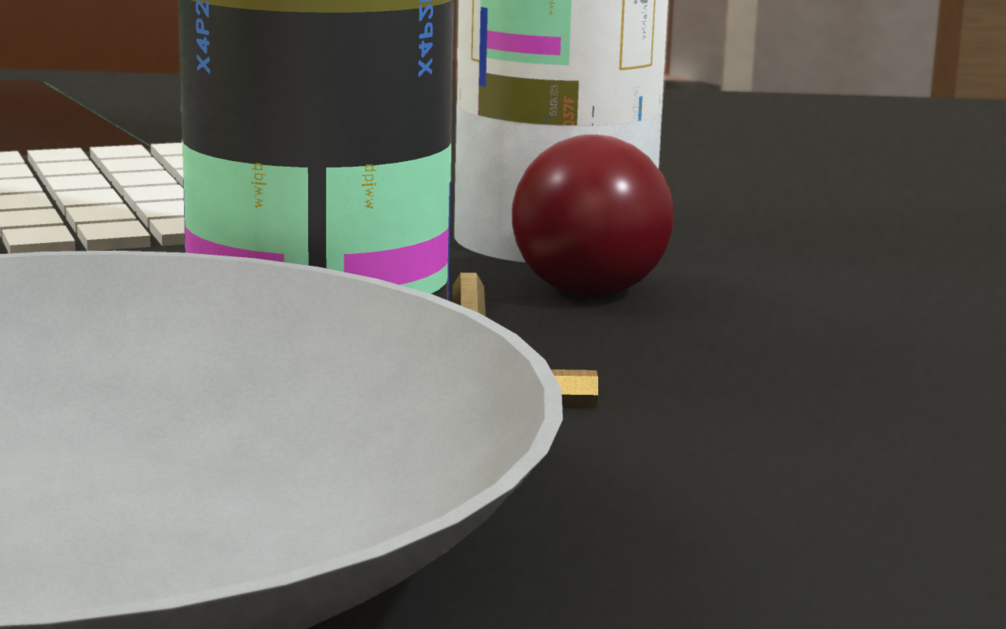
In the comparison between the point at (x=697, y=19) and the point at (x=536, y=230), the closer to the camera is the point at (x=536, y=230).
The nearer to the camera, of the ball at (x=592, y=215) and the point at (x=959, y=592), is the point at (x=959, y=592).
The distance between the lens and the point at (x=142, y=613) is 225 millimeters.
Between the point at (x=277, y=13) and the ball at (x=592, y=215), the distance is 110 millimeters.
Of the point at (x=32, y=56) and the point at (x=277, y=13), the shallower in depth is the point at (x=277, y=13).
The depth of the point at (x=460, y=535) is 264 millimeters.
